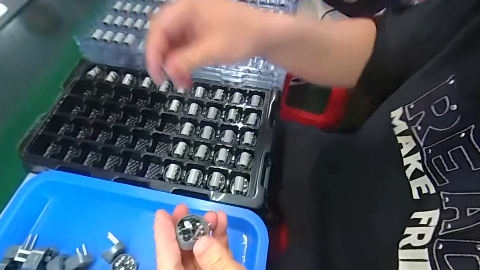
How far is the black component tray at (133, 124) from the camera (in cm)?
38.8
